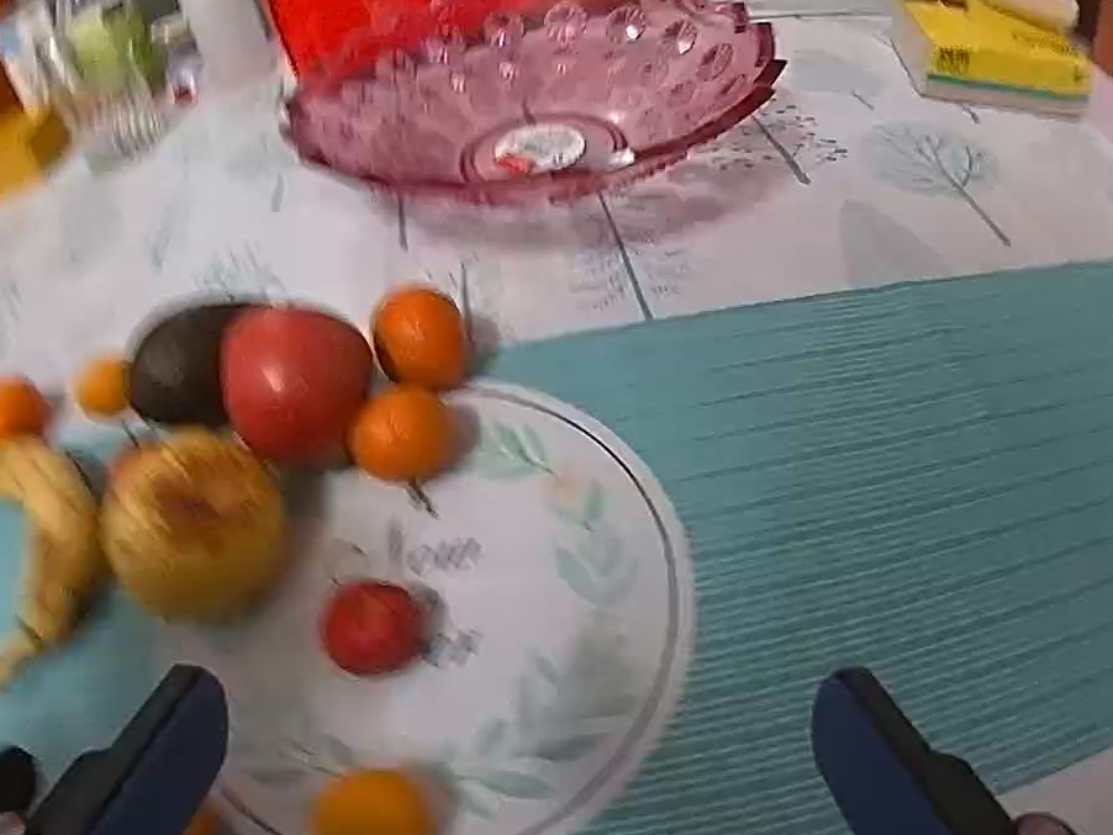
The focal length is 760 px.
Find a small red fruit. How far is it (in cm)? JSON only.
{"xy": [373, 627], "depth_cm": 23.4}
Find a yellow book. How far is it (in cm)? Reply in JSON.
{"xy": [991, 56], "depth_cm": 37.7}
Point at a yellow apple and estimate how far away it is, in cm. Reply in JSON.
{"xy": [193, 523], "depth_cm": 24.0}
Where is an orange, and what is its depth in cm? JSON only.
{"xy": [373, 818], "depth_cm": 19.8}
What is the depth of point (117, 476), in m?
0.25
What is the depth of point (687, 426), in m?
0.29
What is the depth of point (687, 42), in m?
0.41
